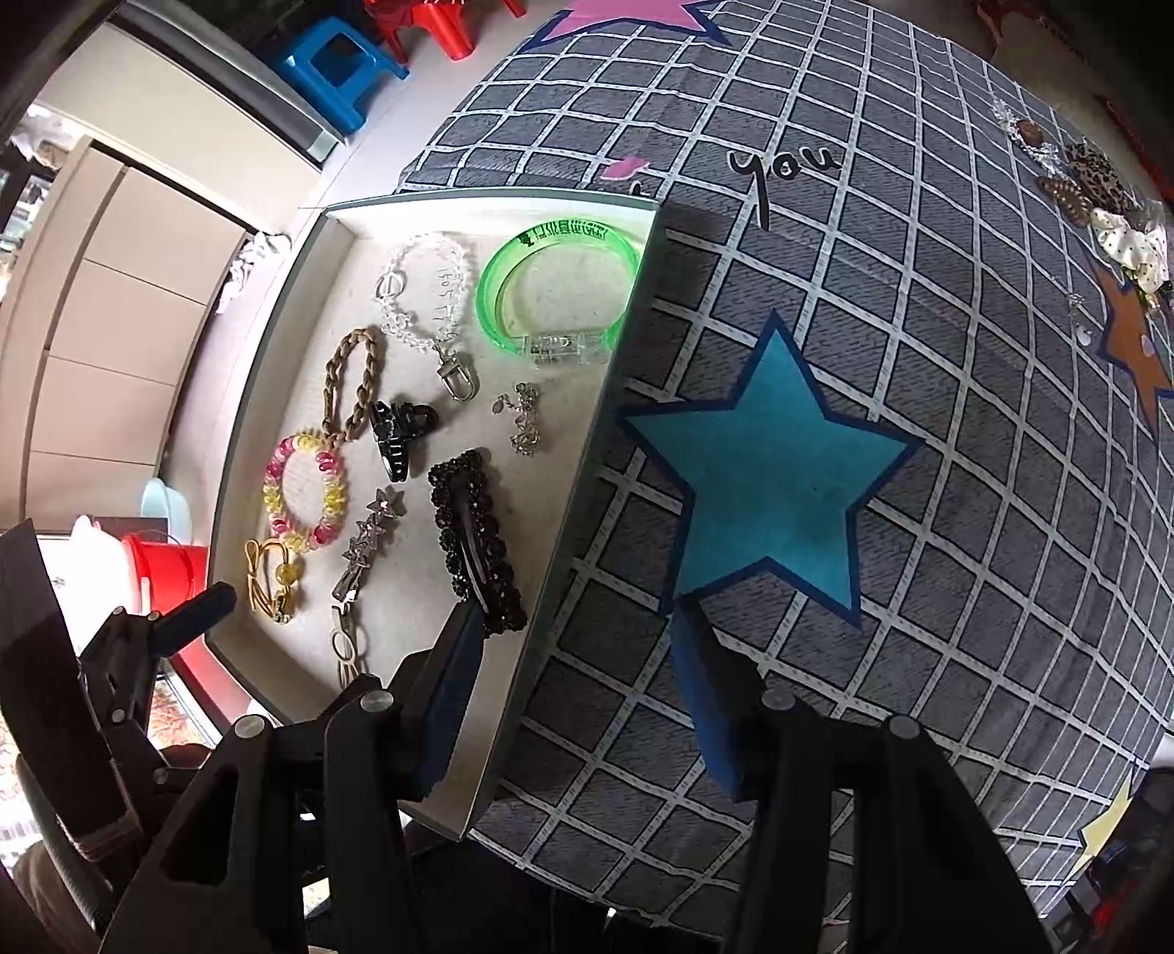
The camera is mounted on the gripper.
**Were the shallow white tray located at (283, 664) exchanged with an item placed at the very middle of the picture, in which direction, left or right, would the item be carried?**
left

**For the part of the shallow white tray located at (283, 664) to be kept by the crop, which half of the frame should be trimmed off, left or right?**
right

